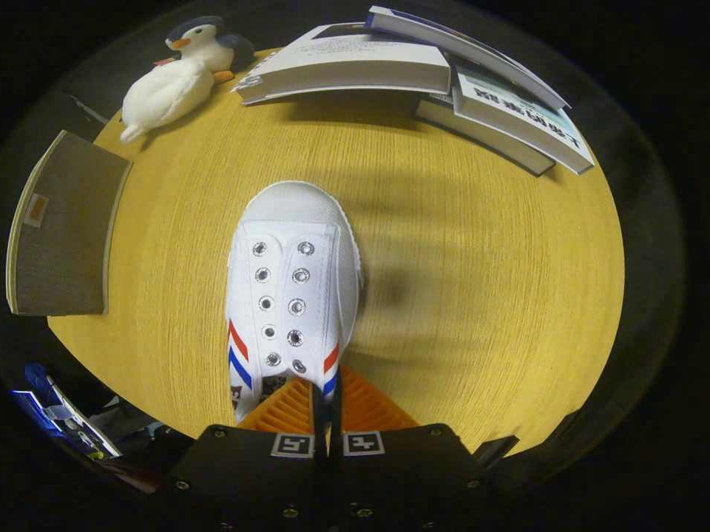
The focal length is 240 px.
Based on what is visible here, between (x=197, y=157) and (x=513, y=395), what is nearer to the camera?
(x=513, y=395)

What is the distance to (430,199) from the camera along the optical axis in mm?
210

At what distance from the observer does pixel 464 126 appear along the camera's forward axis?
0.636ft

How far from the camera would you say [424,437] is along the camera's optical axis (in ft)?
0.20

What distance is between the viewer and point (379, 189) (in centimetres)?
21.2

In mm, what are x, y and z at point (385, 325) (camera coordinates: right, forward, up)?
(27, 204, -59)

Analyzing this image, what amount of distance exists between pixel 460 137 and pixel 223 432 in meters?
0.32

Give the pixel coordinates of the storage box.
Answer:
[62, 228]

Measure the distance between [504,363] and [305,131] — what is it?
34.6 centimetres

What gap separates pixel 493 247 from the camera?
0.675 ft

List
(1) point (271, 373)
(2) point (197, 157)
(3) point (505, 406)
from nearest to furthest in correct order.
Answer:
(1) point (271, 373) < (3) point (505, 406) < (2) point (197, 157)

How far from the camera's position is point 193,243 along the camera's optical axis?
0.21 meters

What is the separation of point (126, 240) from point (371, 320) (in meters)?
0.33

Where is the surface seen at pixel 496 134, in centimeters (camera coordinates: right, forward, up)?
(14.6, 17.5, 15.0)

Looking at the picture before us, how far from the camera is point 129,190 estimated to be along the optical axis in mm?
222

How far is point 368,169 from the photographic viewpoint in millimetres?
213

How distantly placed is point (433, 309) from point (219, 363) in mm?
217
